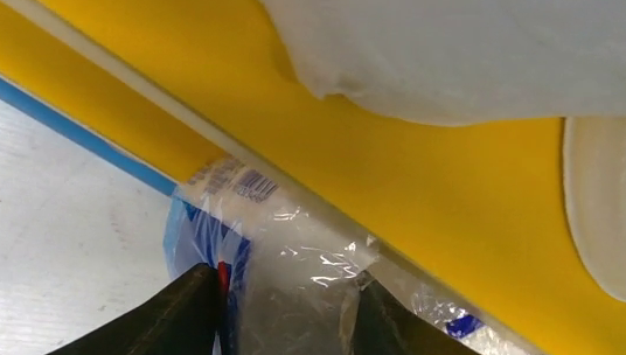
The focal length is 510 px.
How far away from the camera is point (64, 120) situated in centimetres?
31.1

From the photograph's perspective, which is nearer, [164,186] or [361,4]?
[361,4]

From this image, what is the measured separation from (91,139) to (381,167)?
0.868 ft

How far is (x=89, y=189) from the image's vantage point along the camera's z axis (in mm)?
331

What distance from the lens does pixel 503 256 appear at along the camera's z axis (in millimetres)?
129

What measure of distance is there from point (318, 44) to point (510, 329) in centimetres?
9.4

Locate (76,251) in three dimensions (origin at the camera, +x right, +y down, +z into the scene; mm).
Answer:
(-157, 49, 328)

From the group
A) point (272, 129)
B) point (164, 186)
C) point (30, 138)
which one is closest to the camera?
point (272, 129)

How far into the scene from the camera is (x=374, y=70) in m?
0.085

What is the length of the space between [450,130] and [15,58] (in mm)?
160

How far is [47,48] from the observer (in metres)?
0.190

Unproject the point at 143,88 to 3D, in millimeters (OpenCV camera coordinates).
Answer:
(-29, -15, 87)

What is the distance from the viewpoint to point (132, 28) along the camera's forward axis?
79mm

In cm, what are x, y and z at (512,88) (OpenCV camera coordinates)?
(3.0, -1.3, 7.8)

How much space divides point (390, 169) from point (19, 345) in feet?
1.018

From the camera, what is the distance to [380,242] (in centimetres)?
11.1

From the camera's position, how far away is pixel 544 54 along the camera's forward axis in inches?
2.68

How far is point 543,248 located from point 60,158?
0.293 meters

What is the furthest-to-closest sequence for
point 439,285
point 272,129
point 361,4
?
point 439,285, point 272,129, point 361,4

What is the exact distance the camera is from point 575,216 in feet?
0.451

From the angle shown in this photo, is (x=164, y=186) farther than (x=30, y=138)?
Yes

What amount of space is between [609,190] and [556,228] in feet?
0.058

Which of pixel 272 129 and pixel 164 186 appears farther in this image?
pixel 164 186
